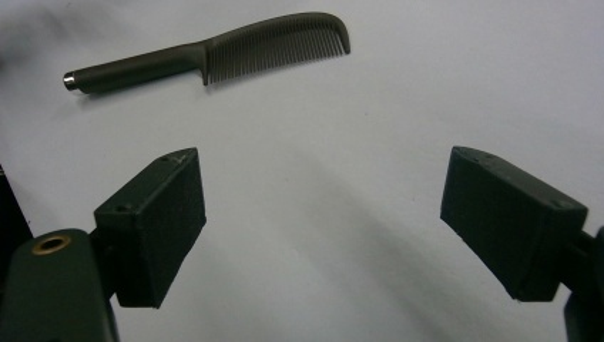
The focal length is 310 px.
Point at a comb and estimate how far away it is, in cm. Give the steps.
Position in the image: (302, 37)
Opposite edges: (68, 89), (345, 28)
Apparent size = sqrt((345 - 68)^2 + (89 - 28)^2) = 284 px
Real size ≈ 21.5 cm
Distance = focal length * real size / apparent size = 310 * 21.5 / 284 = 23.5 cm
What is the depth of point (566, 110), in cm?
15.5
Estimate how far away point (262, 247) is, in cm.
15.5
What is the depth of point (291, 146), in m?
0.182
